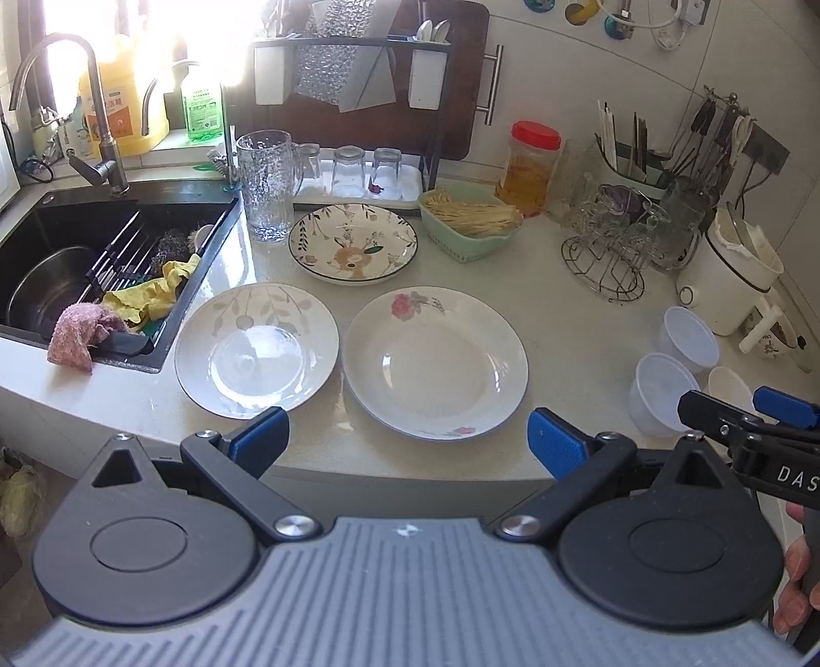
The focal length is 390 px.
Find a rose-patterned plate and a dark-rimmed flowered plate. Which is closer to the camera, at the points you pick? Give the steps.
Rose-patterned plate: at (435, 362), depth ≈ 43.7 cm
Dark-rimmed flowered plate: at (354, 244), depth ≈ 55.8 cm
Comparison: 43.7 < 55.8
Closer to the camera: rose-patterned plate
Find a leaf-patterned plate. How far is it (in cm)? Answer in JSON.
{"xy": [257, 349], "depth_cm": 42.0}
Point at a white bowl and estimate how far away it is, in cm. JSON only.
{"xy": [730, 385], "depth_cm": 43.4}
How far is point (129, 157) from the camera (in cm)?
66.3
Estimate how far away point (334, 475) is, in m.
0.344
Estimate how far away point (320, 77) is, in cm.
45.6
